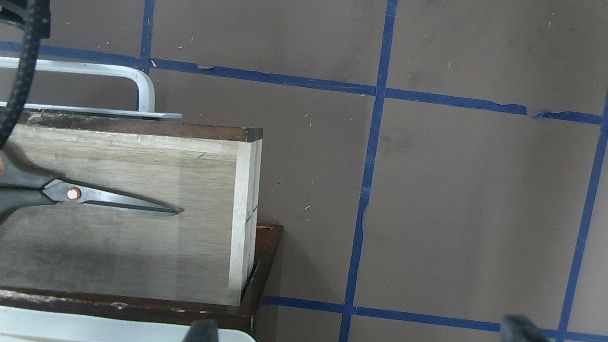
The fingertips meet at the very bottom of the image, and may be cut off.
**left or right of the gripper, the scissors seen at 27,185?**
left

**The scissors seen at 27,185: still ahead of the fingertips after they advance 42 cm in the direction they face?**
no

